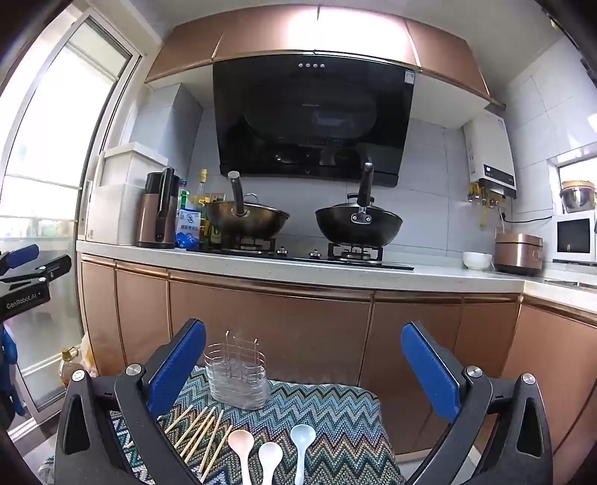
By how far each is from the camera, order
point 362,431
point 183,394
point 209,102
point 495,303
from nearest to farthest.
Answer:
point 362,431
point 183,394
point 495,303
point 209,102

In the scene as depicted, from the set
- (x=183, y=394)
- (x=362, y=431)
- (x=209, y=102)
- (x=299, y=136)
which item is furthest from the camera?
(x=209, y=102)

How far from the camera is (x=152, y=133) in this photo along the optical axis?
82.6 cm

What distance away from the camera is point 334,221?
0.748 metres

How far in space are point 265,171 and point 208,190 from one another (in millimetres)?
349

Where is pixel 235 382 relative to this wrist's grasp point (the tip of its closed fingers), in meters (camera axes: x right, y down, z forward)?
(-0.149, 0.239, 0.296)

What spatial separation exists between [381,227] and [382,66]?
70.0cm

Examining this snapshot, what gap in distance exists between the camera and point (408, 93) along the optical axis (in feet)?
2.408

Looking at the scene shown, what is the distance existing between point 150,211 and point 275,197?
64.4 centimetres

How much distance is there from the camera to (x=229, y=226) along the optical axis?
0.789m

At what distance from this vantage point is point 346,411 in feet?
1.436

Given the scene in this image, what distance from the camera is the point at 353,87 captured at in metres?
0.747

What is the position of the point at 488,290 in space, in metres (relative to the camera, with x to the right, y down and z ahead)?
(0.568, 0.111, 0.533)

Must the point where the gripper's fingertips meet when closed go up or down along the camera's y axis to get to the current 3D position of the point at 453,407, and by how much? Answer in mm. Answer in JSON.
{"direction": "down", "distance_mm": 19}

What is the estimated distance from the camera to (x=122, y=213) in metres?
0.593

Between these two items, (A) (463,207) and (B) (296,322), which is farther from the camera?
(A) (463,207)

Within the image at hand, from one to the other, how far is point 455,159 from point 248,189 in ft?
3.988

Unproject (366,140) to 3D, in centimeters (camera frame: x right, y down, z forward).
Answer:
(27.8, -50.8, 91.5)

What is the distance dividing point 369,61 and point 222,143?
2.545 ft

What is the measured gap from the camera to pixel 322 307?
56.2 centimetres

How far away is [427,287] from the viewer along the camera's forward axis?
1.764 ft

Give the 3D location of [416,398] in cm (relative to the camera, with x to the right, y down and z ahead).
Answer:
(36.0, 45.9, 56.3)

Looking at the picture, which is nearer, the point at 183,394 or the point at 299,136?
the point at 183,394

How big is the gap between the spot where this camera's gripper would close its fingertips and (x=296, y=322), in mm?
459

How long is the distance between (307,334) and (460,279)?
1.481 feet

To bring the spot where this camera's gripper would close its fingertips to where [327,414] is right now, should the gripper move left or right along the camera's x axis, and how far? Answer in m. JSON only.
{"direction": "right", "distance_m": 0.052}

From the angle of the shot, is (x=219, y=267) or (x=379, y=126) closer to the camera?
(x=219, y=267)
